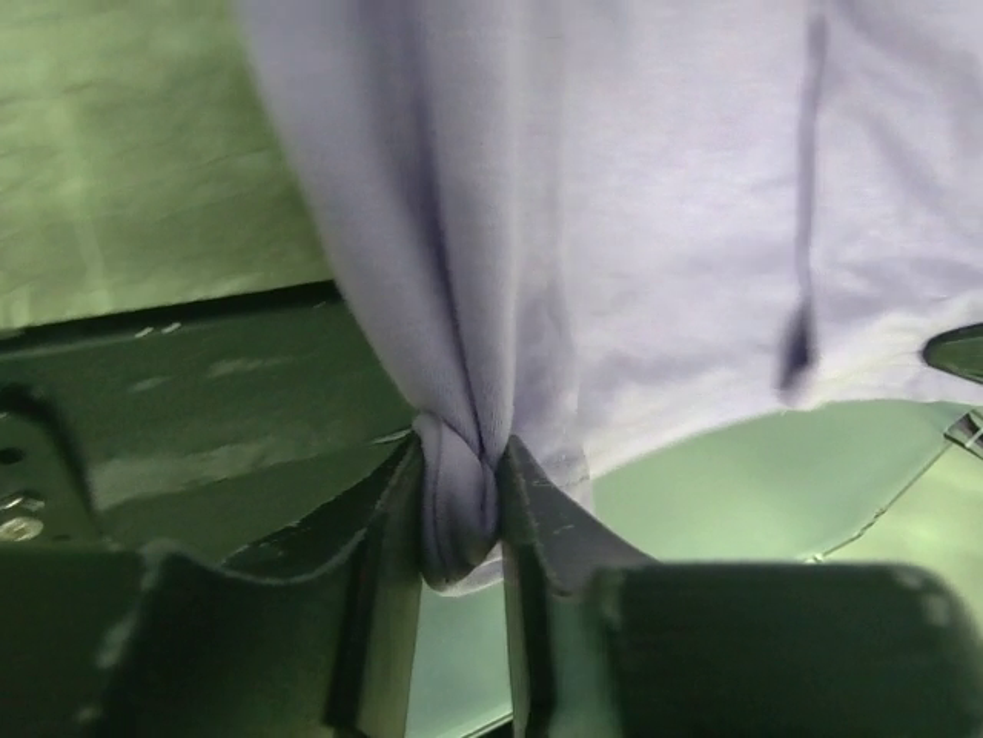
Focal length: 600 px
<question>What's the distance between the gripper's fingertips and the cloth at (625, 226)? In inches, please. Round it. Answer in JSON.</question>
<answer>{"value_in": 4}</answer>
